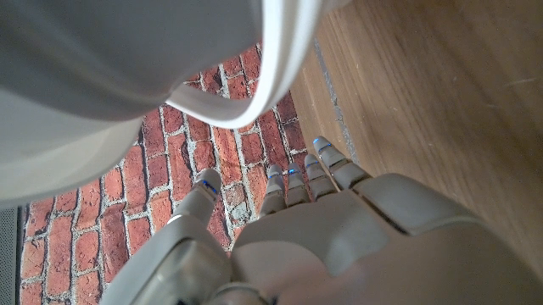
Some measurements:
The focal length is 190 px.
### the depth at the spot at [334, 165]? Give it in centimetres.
12.6 cm

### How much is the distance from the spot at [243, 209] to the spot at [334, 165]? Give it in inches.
16.7 in

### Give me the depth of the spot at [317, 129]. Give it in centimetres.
40.1 cm

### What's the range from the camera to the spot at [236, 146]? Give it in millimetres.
561 mm

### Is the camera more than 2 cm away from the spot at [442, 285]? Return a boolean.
true

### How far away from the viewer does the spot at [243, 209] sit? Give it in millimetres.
515 mm

